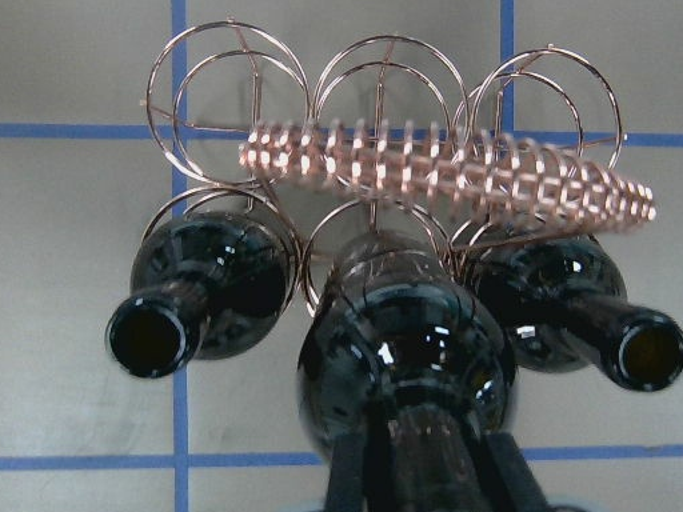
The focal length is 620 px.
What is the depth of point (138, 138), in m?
0.437
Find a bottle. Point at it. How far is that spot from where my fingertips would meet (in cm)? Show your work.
Where the fingertips would meet: pixel (424, 471), depth ≈ 16.0 cm
Bottle: pixel (212, 274), depth ≈ 25.5 cm
Forward = object depth - fingertip depth = 25.5 - 16.0 = 9.5 cm
Right of the fingertips ≈ -8.1 cm
Down from the fingertips ≈ -4.6 cm
Straight-line distance = √(forward² + right² + down²) = √(9.5² + (-8.1)² + (-4.6)²) = 13.3 cm
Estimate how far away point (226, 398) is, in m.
0.448
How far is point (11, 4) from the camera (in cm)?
42.7
